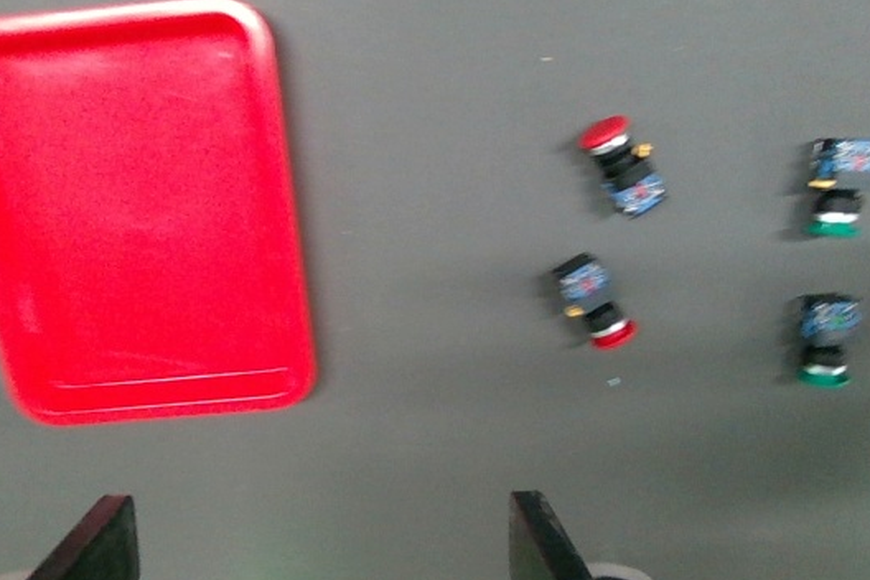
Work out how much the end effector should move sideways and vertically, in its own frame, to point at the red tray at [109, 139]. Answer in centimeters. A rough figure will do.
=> 20 centimeters to the left, then 16 centimeters up.
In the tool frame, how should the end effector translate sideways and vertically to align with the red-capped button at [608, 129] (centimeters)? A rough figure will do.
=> 20 centimeters to the right, then 16 centimeters up.
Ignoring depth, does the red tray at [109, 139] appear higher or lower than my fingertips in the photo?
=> Higher.
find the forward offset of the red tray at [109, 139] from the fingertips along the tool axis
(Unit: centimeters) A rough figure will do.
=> Approx. 36 centimeters.
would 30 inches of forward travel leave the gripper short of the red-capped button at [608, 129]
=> No.
